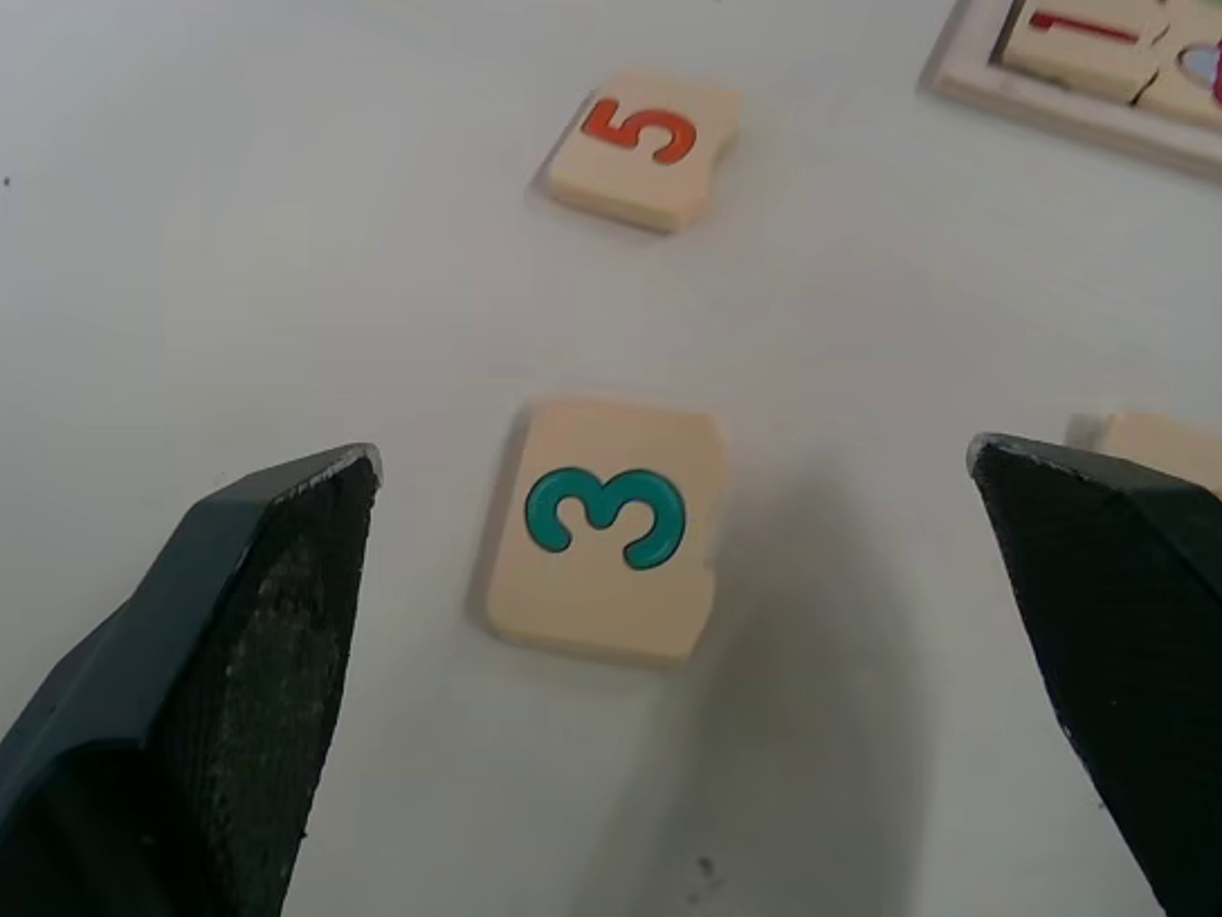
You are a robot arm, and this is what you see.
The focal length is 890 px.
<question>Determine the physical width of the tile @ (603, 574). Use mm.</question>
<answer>28 mm</answer>
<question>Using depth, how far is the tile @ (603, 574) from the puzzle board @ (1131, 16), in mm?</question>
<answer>166 mm</answer>
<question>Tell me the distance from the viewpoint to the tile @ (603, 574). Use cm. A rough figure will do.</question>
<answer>11 cm</answer>
